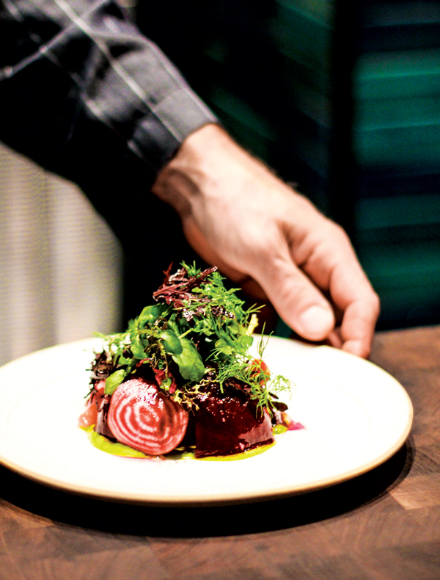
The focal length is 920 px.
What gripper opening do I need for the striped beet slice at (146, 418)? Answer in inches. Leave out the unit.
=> 1.9
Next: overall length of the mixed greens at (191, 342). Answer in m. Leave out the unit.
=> 0.123
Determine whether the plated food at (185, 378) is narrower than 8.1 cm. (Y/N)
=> N
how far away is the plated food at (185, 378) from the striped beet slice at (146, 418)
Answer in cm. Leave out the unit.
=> 3.3
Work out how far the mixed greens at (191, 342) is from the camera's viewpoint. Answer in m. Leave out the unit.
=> 0.568
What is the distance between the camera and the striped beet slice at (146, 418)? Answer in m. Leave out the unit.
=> 0.552
